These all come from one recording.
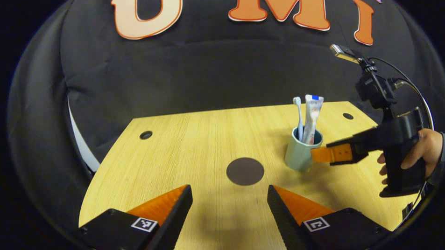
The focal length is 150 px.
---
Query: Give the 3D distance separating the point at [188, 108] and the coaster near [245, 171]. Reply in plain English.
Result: Between the point at [188, 108] and the coaster near [245, 171], the distance is 36.3 centimeters.
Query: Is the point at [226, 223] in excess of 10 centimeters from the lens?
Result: Yes
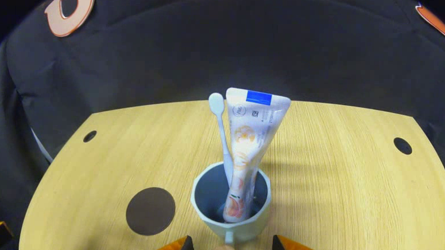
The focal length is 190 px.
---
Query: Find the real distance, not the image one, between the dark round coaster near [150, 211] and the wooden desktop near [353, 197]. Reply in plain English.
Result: Going straight from the dark round coaster near [150, 211] to the wooden desktop near [353, 197] covers 32.5 centimeters.
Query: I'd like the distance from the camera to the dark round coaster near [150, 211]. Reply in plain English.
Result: Measured from the camera, the dark round coaster near [150, 211] is 24.7 centimeters away.
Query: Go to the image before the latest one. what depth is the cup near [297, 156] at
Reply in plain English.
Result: The estimated depth of the cup near [297, 156] from the camera is 29.7 centimeters.
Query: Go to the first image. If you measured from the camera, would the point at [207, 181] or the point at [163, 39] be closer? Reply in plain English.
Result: Between the point at [207, 181] and the point at [163, 39], the one more in the foreground is the point at [207, 181].
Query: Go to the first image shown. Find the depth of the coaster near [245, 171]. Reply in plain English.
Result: The depth of the coaster near [245, 171] is 34.0 centimeters.
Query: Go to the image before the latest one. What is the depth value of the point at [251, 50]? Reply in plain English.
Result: The point at [251, 50] is at a depth of 43.4 centimeters.
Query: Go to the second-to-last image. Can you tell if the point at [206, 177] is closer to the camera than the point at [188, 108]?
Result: Yes
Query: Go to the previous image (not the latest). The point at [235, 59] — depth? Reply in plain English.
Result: From the lens, the point at [235, 59] is about 45.7 centimeters away.
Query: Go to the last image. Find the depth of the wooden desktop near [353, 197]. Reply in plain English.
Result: Judging by eye, the wooden desktop near [353, 197] is 20.6 centimeters from the camera.
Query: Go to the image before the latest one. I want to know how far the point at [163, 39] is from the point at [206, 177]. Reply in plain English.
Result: Straight-line distance, the point at [163, 39] to the point at [206, 177]: 48.4 centimeters.
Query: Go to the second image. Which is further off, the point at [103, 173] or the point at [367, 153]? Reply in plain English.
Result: Comparing how far the point at [103, 173] and the point at [367, 153] are from the camera, the farther is the point at [103, 173].
